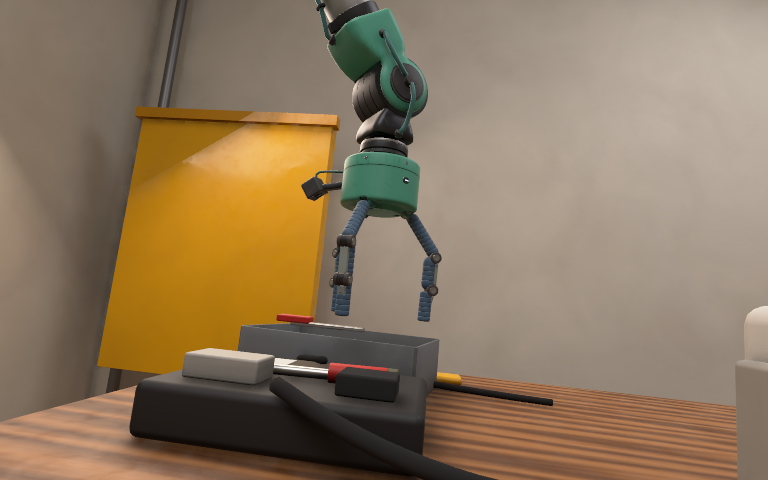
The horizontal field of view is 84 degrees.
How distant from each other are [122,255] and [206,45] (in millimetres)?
1076

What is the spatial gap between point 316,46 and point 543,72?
100.8 cm

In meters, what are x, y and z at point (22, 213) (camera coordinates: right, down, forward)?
(-1.236, -0.091, 1.467)

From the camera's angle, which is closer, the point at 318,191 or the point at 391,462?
the point at 391,462

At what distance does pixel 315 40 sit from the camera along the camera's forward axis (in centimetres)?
196.1

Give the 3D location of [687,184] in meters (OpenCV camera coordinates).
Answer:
(1.193, -0.218, 1.687)

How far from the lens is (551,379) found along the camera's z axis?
1.632m

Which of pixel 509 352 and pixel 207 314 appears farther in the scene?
pixel 509 352

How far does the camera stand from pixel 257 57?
1.980 metres

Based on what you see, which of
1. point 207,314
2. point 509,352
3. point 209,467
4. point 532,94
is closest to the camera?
point 209,467

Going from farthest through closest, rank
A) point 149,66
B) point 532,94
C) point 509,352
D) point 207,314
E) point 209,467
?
point 149,66 > point 532,94 > point 509,352 > point 207,314 > point 209,467

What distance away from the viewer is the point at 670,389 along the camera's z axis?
5.191ft

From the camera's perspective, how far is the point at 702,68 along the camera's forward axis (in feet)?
5.743

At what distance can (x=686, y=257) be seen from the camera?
1.646 m

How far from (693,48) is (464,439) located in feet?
6.590

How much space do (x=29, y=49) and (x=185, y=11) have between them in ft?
2.348

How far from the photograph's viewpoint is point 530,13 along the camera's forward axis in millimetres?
1868

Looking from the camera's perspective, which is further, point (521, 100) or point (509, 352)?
point (521, 100)

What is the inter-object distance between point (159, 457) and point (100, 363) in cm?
143.2

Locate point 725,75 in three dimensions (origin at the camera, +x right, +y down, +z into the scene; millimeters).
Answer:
(1381, -665, 1736)

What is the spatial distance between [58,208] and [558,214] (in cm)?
192.1

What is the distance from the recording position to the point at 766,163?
1.667m

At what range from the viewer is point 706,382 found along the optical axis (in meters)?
1.573
